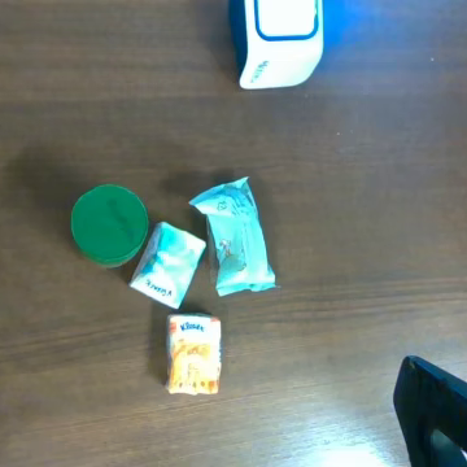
Is the green screw lid at x=109, y=219 found on the right side of the jaws from the camera's view?
nope

The teal packet at x=225, y=203 left of the gripper?
nope

Checking: how far is the teal packet at x=225, y=203 from my camera right now? No need to be exact.
42 cm

If the gripper moves 50 cm in the direction it points, is it still short of the green screw lid at x=109, y=219, or not?
nope

